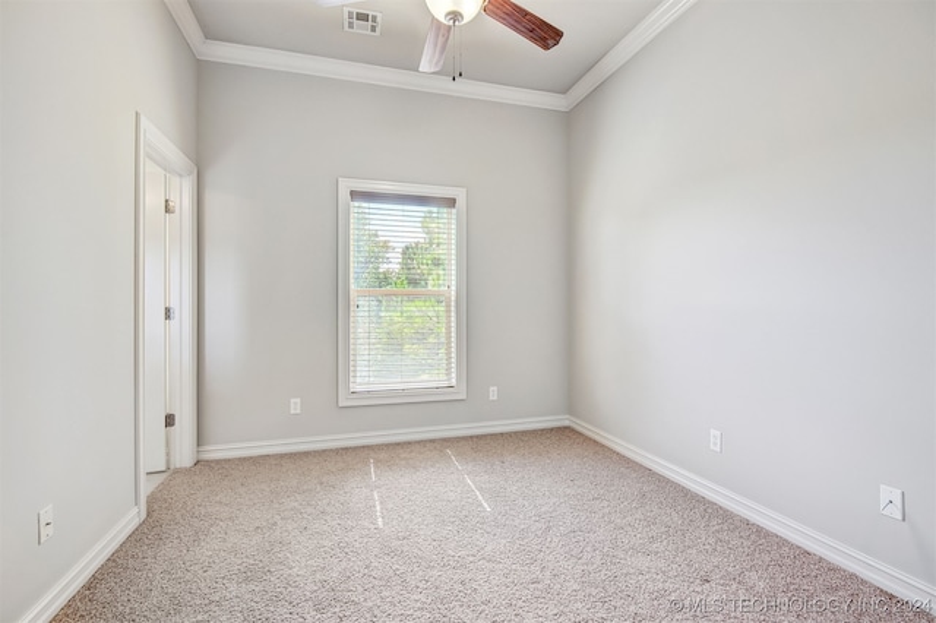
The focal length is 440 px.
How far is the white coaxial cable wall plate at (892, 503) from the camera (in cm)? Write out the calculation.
Edges: (880, 485), (903, 521)
Real span ~ 16.6 cm
Span in pixels = sqrt((903 - 880)**2 + (521 - 485)**2) = 43 px
Distance = focal length * real span / span in pixels = 440 * 16.6 / 43 = 169.9 cm
